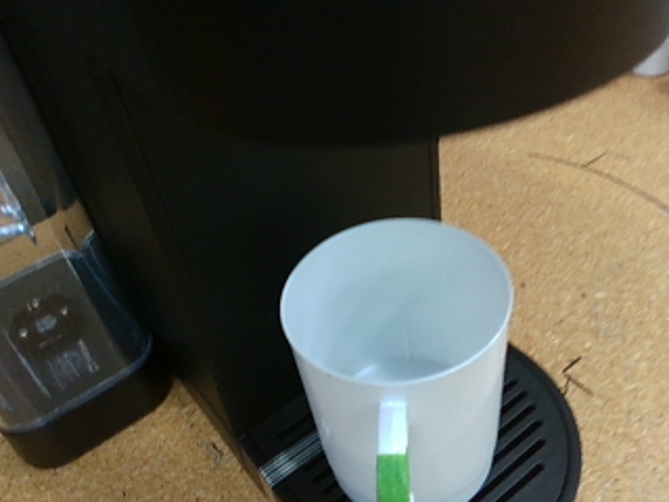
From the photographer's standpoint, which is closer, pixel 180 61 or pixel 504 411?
pixel 180 61

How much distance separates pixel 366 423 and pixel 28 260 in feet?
0.51

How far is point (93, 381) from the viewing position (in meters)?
0.30

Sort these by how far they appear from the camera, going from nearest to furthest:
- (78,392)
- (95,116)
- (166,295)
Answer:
(95,116)
(166,295)
(78,392)

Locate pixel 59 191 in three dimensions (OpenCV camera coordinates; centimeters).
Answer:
(-11.2, -2.3, 25.3)

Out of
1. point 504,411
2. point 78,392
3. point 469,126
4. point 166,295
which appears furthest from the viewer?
point 78,392

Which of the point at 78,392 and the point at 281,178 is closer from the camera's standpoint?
the point at 281,178

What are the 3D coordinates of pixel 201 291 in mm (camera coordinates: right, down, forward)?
(-48, 14, 216)

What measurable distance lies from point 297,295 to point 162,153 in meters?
0.07

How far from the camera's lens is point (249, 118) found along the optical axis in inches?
4.23

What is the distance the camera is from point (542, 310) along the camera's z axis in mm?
335

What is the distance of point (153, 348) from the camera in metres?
0.31

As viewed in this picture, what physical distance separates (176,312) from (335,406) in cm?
7.6

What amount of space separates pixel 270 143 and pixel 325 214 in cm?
12.3

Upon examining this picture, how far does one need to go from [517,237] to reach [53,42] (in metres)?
0.28

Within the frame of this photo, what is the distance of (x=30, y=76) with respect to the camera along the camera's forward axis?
220mm

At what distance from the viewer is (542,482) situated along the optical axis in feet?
0.77

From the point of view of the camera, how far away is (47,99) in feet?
0.72

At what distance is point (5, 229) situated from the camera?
24.5 cm

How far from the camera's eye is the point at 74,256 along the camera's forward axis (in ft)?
0.88

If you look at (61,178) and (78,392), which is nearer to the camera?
(61,178)

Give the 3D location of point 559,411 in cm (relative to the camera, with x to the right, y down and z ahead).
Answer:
(8.5, 6.4, 25.6)

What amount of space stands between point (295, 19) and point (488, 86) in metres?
0.03
